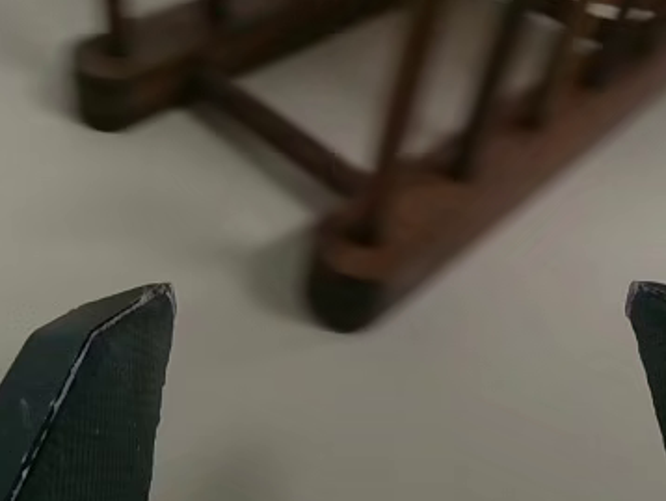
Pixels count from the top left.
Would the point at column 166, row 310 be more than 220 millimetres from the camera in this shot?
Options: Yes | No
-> No
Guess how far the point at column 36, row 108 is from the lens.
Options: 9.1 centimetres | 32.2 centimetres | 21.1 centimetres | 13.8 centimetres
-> 21.1 centimetres
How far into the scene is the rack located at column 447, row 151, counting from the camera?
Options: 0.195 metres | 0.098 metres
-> 0.195 metres
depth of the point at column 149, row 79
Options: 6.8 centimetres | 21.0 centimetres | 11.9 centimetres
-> 21.0 centimetres
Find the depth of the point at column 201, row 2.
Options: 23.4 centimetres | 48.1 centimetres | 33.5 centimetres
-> 23.4 centimetres
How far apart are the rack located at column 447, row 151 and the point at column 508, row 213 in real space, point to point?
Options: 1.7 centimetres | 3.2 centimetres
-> 3.2 centimetres
